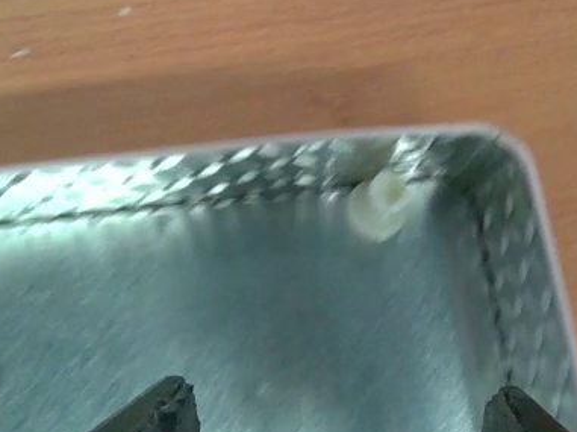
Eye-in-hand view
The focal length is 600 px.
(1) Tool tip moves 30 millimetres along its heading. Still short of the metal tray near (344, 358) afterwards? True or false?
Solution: True
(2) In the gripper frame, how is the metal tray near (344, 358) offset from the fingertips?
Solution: Left: 1 millimetre, down: 45 millimetres and forward: 62 millimetres
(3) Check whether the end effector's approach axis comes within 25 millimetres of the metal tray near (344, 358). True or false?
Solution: False
